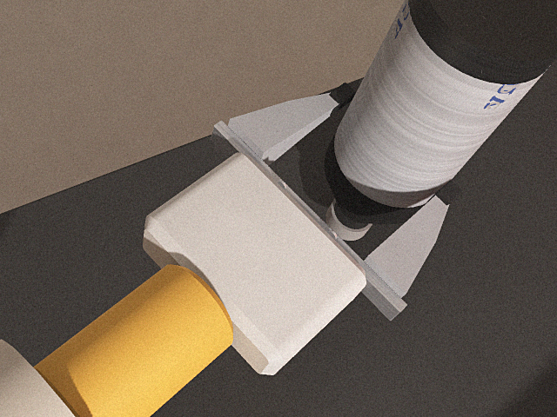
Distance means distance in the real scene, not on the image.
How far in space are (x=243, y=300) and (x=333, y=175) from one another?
122mm

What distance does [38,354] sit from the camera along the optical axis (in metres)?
0.479

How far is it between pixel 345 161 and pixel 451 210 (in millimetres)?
148

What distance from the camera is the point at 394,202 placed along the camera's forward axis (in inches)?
14.77

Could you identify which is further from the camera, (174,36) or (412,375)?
(174,36)

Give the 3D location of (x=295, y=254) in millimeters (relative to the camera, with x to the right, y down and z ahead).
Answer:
(8, 20, 311)

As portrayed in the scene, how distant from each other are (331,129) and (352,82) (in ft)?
0.133

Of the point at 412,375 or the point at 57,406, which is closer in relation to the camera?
the point at 57,406

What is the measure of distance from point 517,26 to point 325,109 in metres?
0.114

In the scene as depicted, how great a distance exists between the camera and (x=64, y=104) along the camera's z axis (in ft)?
4.474

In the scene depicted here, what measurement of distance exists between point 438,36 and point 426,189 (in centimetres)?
10.4

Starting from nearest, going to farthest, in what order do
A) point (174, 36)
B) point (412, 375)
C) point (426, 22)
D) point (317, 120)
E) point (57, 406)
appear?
point (57, 406) < point (426, 22) < point (317, 120) < point (412, 375) < point (174, 36)

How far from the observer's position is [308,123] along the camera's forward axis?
359 millimetres

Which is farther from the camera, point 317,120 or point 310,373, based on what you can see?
point 310,373

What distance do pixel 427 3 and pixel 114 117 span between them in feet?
3.738

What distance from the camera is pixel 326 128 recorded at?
514 mm

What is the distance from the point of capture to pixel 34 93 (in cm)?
137.4

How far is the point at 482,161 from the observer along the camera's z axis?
501 mm

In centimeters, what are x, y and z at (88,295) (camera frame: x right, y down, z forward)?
(-13.3, 6.1, 48.8)

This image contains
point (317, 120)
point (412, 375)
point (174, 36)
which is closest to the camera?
point (317, 120)

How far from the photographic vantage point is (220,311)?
0.287 metres

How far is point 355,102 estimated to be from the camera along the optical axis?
358 millimetres

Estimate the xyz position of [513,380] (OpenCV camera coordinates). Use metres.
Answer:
(0.155, 0.113, 0.458)
